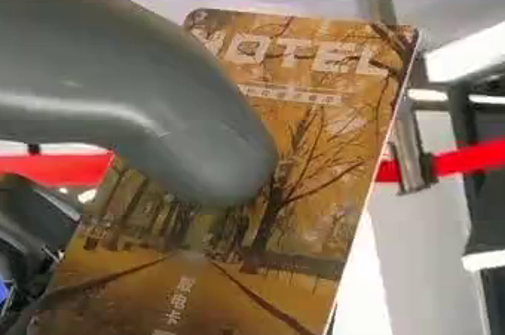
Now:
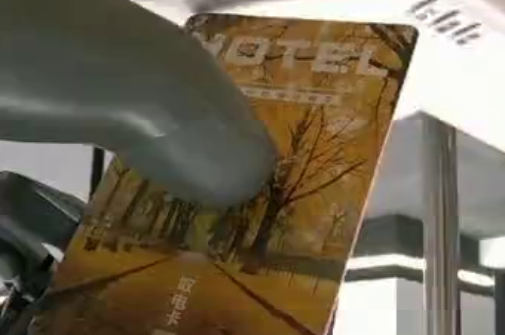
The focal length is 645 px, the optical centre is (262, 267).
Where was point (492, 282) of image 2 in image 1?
[444, 96]
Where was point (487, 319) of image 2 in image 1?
[444, 126]
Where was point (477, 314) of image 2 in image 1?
[436, 131]
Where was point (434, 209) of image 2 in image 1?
[367, 0]
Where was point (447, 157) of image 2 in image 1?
out of view
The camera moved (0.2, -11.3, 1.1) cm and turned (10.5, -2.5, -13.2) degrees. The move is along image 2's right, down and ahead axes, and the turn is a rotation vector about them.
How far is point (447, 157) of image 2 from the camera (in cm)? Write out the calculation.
In image 1: out of view, so can't triangulate
Estimated depth ≈ 139.3 cm
